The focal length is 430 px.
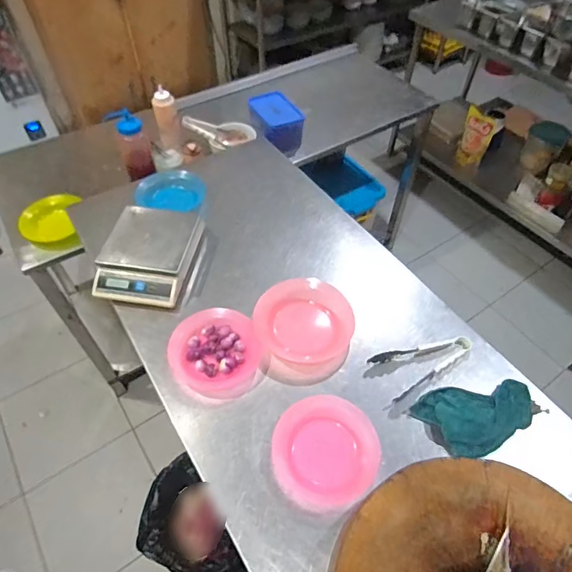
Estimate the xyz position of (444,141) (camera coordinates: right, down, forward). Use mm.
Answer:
(865, -789, 2321)

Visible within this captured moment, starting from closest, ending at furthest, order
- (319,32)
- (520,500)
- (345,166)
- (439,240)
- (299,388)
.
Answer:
(520,500) → (299,388) → (345,166) → (439,240) → (319,32)

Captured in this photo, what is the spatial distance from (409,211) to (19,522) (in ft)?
6.58

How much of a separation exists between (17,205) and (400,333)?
1157 millimetres

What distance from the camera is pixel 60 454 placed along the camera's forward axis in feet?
4.91

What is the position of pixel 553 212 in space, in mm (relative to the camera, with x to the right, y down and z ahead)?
(1211, -334, 1931)

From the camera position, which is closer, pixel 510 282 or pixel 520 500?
pixel 520 500

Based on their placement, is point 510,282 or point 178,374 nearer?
point 178,374

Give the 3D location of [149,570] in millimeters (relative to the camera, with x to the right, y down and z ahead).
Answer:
(-415, 865, 1295)

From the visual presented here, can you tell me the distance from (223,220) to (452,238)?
1430 mm

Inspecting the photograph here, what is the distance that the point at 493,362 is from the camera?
79.1cm

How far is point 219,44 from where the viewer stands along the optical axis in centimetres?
258.4

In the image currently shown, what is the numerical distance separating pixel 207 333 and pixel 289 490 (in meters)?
0.32

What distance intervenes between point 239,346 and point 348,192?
116.1 centimetres

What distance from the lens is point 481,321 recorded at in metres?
1.86

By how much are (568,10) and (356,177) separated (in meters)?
0.93

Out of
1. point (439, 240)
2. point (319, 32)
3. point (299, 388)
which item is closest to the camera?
point (299, 388)

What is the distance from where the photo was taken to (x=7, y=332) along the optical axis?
1.73m

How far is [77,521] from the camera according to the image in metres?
1.37

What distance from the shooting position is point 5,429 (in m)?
1.53

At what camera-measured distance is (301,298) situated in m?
0.84

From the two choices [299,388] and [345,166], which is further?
[345,166]

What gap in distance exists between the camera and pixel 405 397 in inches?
30.08
